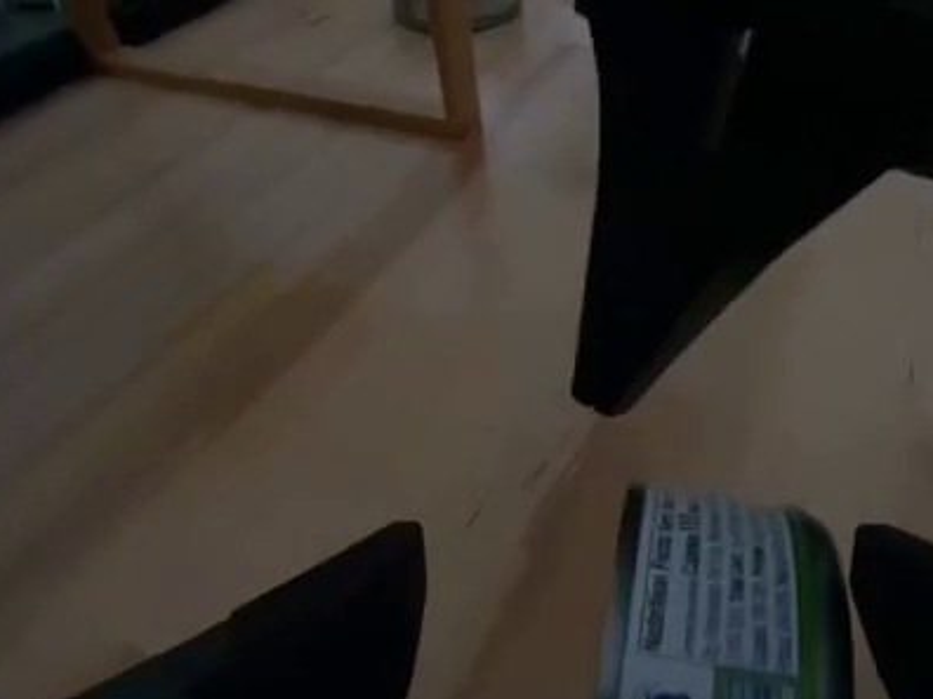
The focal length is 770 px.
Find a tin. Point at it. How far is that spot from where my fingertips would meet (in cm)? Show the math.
Where the fingertips would meet: at (651, 564), depth ≈ 11.0 cm
Tin: at (729, 667), depth ≈ 9.9 cm
Forward = object depth - fingertip depth = 9.9 - 11.0 = -1.1 cm
Right of the fingertips ≈ 0.9 cm
Down from the fingertips ≈ 1.2 cm
Distance = √(forward² + right² + down²) = √((-1.1)² + 0.9² + 1.2²) = 1.9 cm
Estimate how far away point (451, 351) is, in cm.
26.8
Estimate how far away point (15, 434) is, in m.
0.248
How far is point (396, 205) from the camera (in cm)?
33.4
